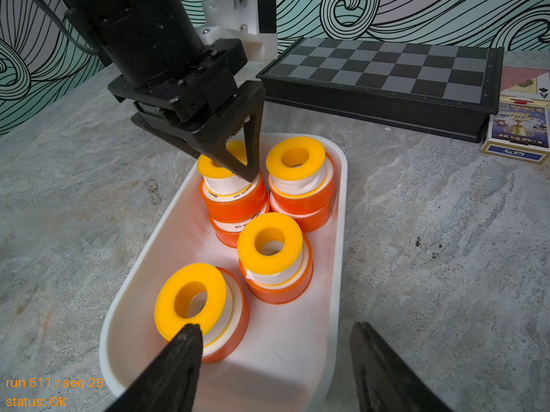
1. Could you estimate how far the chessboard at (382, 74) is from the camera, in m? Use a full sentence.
In camera coordinates, the chessboard at (382, 74) has a depth of 0.365 metres.
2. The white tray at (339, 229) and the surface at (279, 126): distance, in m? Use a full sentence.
Measured point to point, the white tray at (339, 229) and the surface at (279, 126) are 0.253 metres apart.
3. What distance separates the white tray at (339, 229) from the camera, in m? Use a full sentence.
The range from the camera to the white tray at (339, 229) is 0.181 metres.
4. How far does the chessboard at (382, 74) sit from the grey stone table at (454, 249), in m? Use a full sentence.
Measured point to point, the grey stone table at (454, 249) and the chessboard at (382, 74) are 0.270 metres apart.
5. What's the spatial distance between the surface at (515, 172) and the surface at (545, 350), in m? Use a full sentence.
The estimated distance from the surface at (545, 350) to the surface at (515, 172) is 0.186 metres.
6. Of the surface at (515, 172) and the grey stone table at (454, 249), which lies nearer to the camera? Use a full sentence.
Out of the surface at (515, 172) and the grey stone table at (454, 249), closest to the camera is the grey stone table at (454, 249).
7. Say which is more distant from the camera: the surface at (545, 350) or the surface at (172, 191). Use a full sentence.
Depth comparison of the surface at (545, 350) and the surface at (172, 191): the farther is the surface at (172, 191).
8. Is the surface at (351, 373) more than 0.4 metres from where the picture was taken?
No.
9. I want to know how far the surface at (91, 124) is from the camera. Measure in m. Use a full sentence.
Judging by eye, the surface at (91, 124) is 0.477 metres from the camera.
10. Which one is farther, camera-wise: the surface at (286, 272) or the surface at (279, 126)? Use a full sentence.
Comparing how far the surface at (286, 272) and the surface at (279, 126) are from the camera, the farther is the surface at (279, 126).
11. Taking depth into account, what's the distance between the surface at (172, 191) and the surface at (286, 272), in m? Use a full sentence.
A straight line from the surface at (172, 191) to the surface at (286, 272) would be 0.220 metres long.
